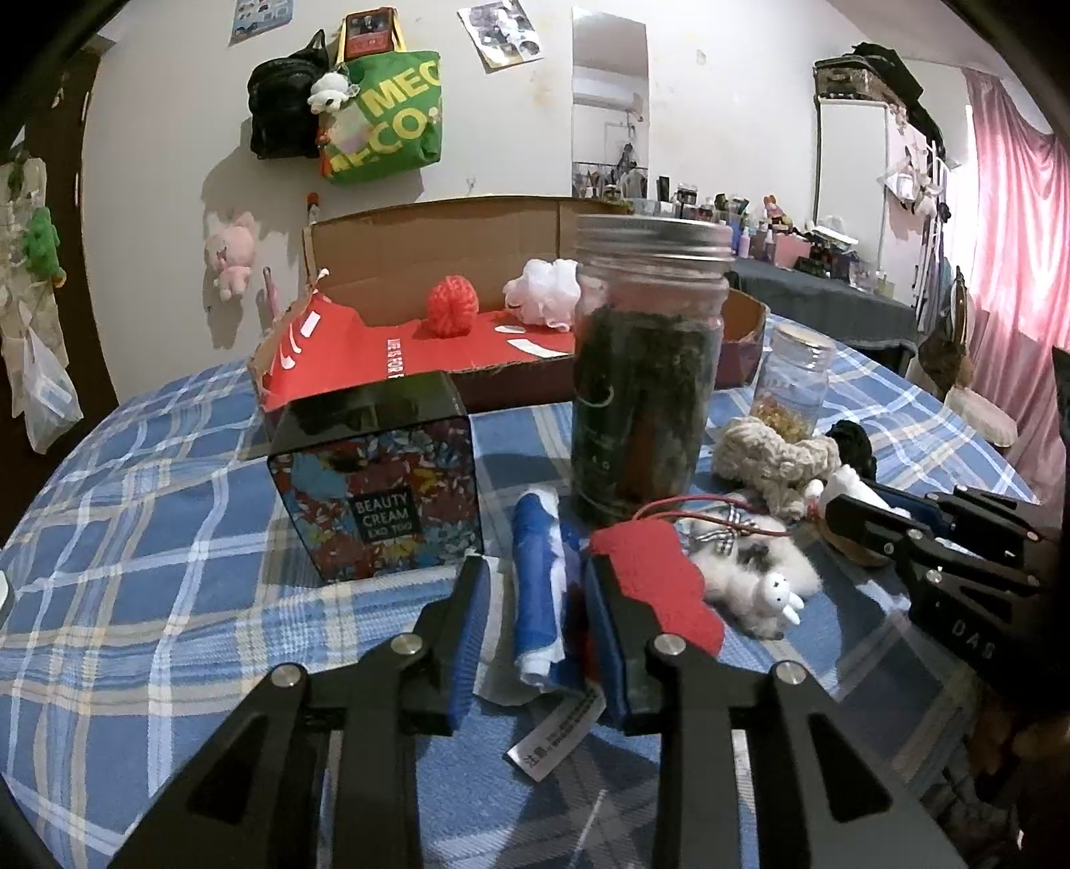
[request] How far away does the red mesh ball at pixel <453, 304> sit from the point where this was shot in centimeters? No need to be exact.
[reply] It's 36 centimeters away.
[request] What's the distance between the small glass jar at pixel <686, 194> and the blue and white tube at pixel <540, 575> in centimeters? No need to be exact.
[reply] About 132 centimeters.
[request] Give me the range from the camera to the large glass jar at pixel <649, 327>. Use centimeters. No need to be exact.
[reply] I'd estimate 13 centimeters.
